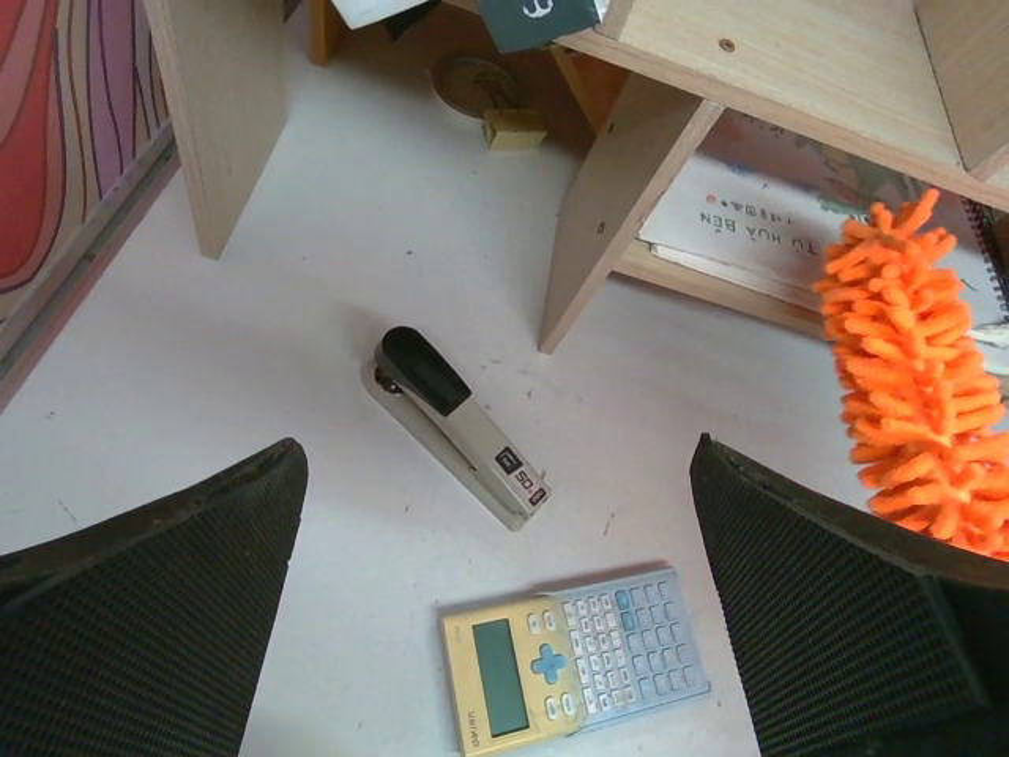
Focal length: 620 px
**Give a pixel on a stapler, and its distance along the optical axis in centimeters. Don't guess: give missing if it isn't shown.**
<459, 423>, 38 cm

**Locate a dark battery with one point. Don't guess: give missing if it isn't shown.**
missing

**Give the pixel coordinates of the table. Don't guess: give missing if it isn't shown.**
<394, 552>

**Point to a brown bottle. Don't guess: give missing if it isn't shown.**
missing

